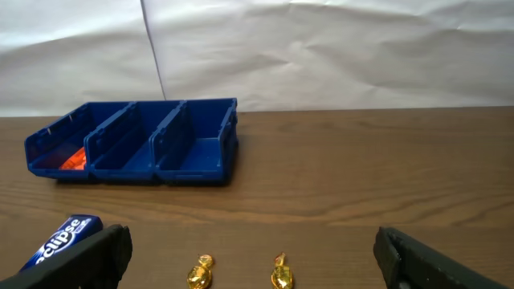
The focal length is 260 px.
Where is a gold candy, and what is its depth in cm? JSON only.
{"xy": [198, 275], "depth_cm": 25.4}
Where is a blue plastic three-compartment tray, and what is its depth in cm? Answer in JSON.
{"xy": [188, 147], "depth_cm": 46.3}
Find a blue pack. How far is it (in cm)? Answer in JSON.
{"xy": [81, 225], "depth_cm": 29.9}
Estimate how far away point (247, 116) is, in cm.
59.1
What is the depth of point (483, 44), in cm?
49.4
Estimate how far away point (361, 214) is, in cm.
32.1
